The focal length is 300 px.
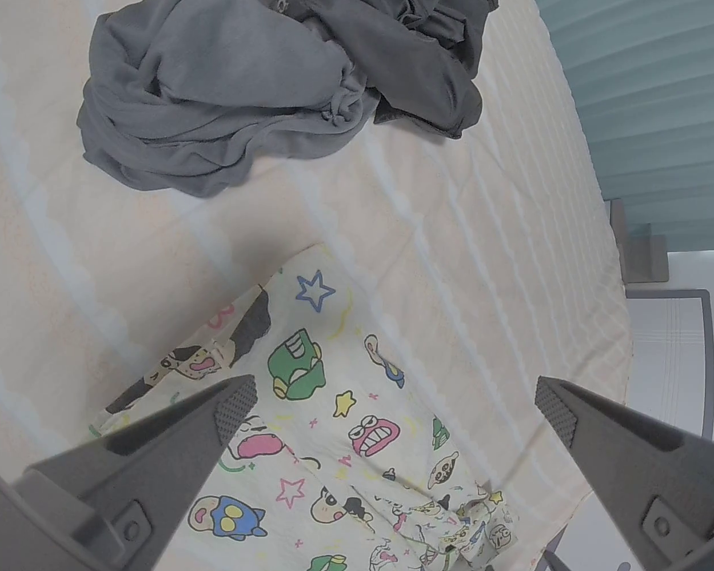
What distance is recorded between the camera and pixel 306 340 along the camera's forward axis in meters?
0.195

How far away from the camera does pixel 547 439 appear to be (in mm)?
517

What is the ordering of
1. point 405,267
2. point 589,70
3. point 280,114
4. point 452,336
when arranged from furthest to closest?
point 589,70 → point 452,336 → point 405,267 → point 280,114

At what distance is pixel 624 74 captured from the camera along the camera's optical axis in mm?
715

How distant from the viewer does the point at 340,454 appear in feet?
0.707

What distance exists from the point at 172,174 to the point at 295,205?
85 millimetres

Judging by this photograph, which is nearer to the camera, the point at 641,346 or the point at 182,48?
the point at 182,48

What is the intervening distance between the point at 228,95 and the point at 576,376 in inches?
32.03

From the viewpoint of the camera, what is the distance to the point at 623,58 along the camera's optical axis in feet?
2.199

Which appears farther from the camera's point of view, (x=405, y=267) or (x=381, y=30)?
(x=405, y=267)

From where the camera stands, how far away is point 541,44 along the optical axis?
0.575 m

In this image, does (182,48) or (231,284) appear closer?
(182,48)

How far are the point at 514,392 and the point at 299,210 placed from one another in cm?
41.7

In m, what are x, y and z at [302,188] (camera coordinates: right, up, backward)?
(-0.041, 0.069, -0.208)

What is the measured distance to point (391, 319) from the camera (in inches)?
10.38

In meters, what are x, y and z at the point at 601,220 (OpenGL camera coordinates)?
(0.892, 0.209, -0.849)

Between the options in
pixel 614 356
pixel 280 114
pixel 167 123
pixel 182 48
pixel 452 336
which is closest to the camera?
pixel 182 48

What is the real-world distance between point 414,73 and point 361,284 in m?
0.168

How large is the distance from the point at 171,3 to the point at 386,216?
0.215 metres

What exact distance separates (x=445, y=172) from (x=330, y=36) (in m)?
0.198

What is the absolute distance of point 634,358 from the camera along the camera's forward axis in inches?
36.39

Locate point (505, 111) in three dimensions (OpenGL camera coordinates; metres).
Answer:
(0.242, 0.283, -0.398)

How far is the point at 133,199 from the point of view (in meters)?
0.148
